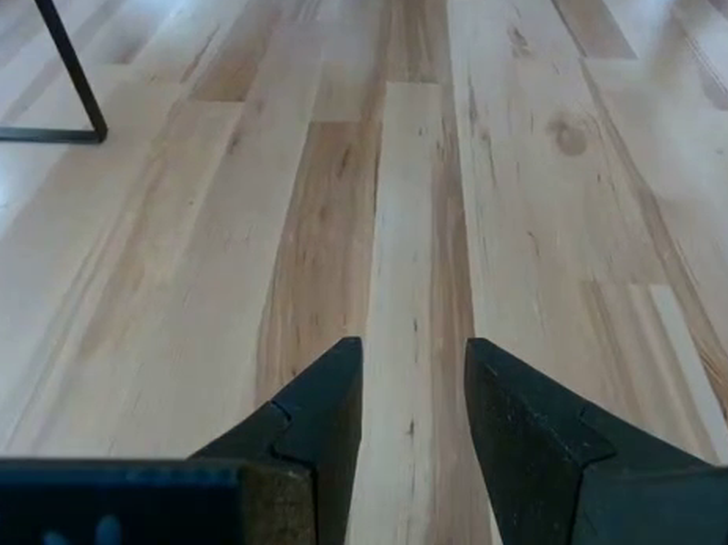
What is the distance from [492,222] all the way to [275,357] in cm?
12.4

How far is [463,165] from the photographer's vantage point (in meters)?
0.279

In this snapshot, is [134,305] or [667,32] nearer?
[134,305]

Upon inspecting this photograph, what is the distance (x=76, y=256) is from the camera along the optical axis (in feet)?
0.782

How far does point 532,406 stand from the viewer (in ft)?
0.241

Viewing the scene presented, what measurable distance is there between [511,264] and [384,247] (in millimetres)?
59

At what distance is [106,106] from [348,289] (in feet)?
0.710

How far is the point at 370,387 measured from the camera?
193 millimetres

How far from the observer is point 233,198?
0.264 metres

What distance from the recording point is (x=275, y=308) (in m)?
0.217

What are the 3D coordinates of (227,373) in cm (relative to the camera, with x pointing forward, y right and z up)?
(19.7, -5.3, -3.9)

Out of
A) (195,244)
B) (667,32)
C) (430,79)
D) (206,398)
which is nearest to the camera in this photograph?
(206,398)

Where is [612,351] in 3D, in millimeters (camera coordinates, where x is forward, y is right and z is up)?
(201, 99, -31)

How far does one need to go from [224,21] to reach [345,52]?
11.2 cm

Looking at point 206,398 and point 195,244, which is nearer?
point 206,398

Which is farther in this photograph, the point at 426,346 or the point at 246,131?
the point at 246,131

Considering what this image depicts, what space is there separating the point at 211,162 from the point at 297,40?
0.152 meters

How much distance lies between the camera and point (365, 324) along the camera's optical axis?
0.211m

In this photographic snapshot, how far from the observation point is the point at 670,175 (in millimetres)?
272

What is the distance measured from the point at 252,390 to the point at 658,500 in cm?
16.3

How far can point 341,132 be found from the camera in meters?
0.301

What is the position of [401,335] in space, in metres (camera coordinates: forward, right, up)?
(0.207, 0.015, -0.026)

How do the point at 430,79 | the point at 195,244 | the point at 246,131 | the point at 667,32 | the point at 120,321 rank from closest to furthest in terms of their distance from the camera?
the point at 120,321
the point at 195,244
the point at 246,131
the point at 430,79
the point at 667,32
